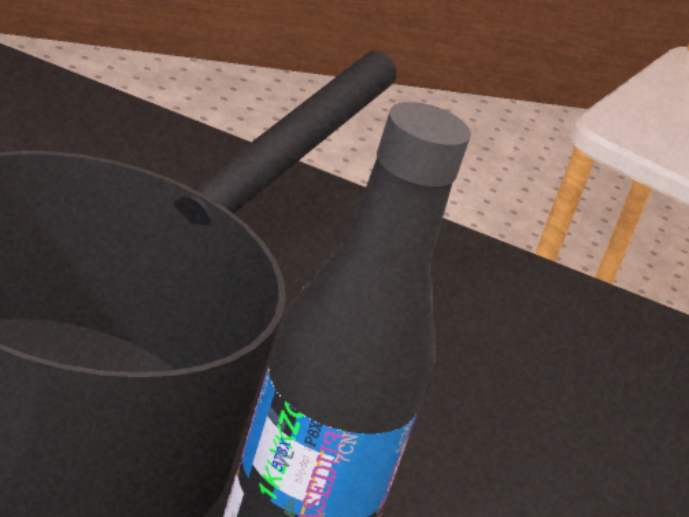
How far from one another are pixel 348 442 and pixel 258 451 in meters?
0.04

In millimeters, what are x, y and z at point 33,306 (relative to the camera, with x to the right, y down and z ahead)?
(-150, 23, 831)

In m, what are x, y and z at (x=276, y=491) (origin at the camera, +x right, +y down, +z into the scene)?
(-0.026, 0.089, 0.655)

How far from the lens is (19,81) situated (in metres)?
1.05

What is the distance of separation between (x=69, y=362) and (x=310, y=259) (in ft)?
0.62

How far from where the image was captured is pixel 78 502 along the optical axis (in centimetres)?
69.3

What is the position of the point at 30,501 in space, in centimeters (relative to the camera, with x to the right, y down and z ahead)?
(-12.6, 9.7, 69.0)

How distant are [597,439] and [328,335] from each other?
0.30 meters

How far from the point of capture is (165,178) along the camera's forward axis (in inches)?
31.43

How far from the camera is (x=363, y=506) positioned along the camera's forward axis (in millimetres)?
660

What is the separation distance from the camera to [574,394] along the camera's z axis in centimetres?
91.5

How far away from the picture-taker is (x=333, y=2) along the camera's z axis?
2.95m

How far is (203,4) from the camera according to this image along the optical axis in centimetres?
289.2

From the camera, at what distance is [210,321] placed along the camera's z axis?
0.81m

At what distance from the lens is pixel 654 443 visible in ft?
2.94

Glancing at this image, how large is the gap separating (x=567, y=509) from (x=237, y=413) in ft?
0.63
